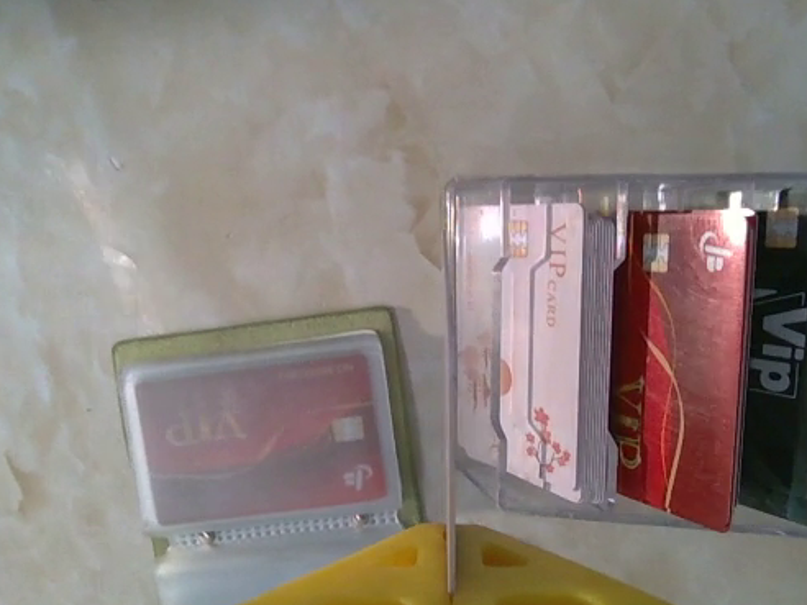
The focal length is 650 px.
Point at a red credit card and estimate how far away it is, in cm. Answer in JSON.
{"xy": [683, 276], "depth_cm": 17.8}
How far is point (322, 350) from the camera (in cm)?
23.2
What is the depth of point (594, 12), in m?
0.22
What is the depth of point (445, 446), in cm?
24.4
